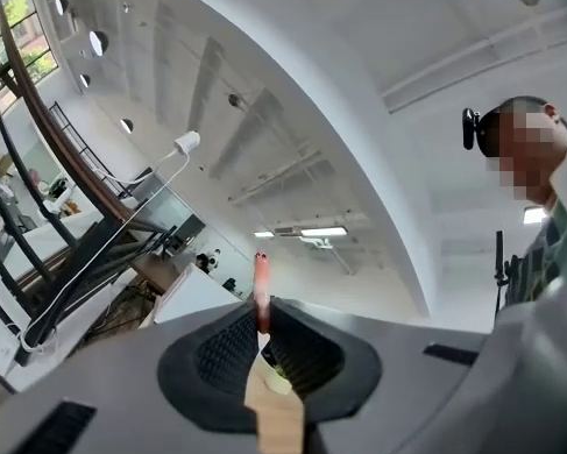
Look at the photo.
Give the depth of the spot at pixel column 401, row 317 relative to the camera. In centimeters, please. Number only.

276.5

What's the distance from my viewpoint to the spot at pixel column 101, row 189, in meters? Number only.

0.421

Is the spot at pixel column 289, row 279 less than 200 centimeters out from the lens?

no

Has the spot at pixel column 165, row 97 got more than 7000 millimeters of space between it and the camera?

no

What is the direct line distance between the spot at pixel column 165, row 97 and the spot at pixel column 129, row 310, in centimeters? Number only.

558.9

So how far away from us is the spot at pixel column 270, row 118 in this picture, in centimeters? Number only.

288.3

